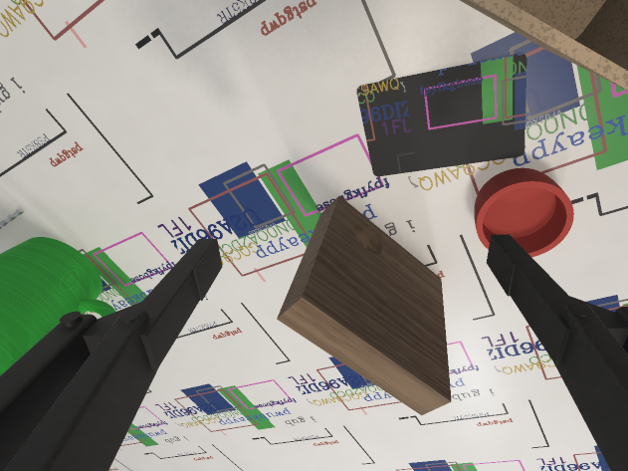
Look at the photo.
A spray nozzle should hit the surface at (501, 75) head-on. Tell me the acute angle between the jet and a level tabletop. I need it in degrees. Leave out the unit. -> 90
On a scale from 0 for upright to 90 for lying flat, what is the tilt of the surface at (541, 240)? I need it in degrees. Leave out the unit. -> 2
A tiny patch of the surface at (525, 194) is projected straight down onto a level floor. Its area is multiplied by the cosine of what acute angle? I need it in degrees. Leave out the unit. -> 0
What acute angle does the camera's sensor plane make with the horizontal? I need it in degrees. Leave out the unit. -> 37
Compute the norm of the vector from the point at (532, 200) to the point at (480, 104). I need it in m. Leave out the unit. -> 0.065
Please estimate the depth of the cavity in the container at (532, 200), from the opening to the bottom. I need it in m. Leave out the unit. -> 0.016
